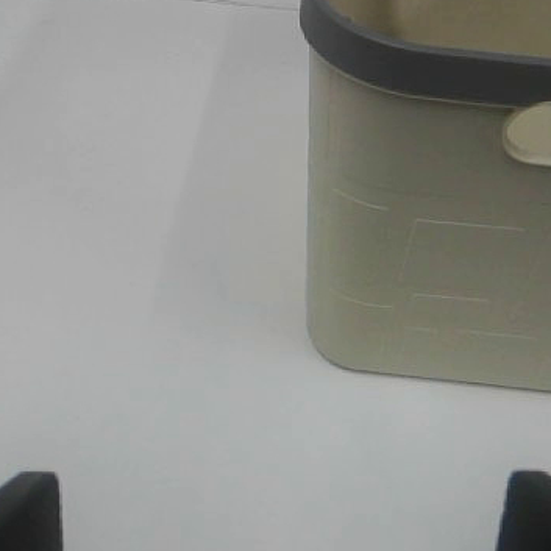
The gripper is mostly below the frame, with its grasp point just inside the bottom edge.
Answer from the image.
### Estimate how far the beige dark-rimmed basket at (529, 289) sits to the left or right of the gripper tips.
Right: 11.7 cm

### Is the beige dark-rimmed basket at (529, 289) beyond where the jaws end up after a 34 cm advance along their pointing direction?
No

